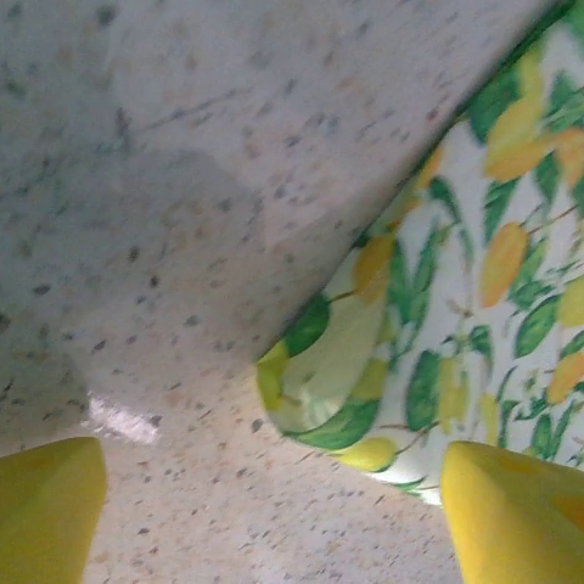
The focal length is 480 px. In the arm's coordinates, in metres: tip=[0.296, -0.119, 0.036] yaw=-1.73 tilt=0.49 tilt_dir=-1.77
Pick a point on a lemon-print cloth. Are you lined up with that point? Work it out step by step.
Lemon-print cloth: pixel (487, 315)
Spot straight below the gripper: (221, 392)
Error right in the picture ≈ 0.078 m
Error up in the picture ≈ 0.003 m
Picture right, in the arm's axes = (cos(yaw), sin(yaw)) = (cos(-1.73), sin(-1.73)) = (-0.159, -0.987)
Picture up, in the arm's axes = (-sin(yaw), cos(yaw)) = (0.987, -0.159)
Move = error right × picture right + error up × picture up = 0.078 × (-0.159, -0.987) + 0.003 × (0.987, -0.159) = (-0.009, -0.077) m
Target = tip + move = (0.296, -0.119) + (-0.009, -0.077) = (0.287, -0.196) m
Distance to move = √((-0.009)² + (-0.077)²) = 0.078 m
Lined up (within 0.02 m)? 0.078 ≥ 0.02, so no
